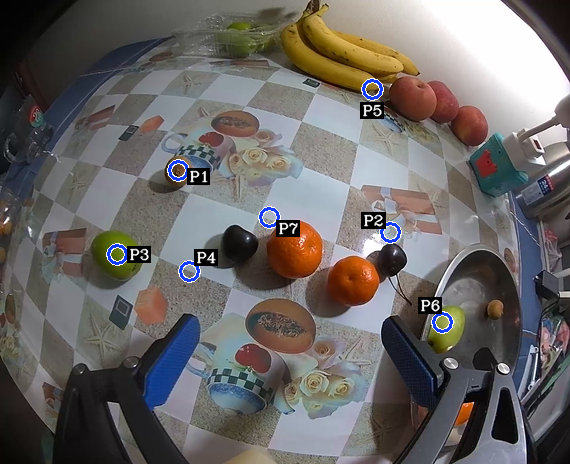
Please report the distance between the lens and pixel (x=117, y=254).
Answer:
Roughly 0.120 m.
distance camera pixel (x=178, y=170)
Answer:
Roughly 0.152 m.
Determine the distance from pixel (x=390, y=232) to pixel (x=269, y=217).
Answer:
Roughly 0.111 m.
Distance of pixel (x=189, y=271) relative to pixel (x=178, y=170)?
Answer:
Roughly 0.082 m.
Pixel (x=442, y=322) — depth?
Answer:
Roughly 0.141 m.
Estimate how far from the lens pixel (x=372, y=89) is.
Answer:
Roughly 0.228 m.
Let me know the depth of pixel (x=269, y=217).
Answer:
Roughly 0.175 m.
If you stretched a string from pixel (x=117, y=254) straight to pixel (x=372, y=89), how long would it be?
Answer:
Roughly 0.349 m.
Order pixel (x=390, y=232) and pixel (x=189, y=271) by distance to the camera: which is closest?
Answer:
Pixel (x=189, y=271).
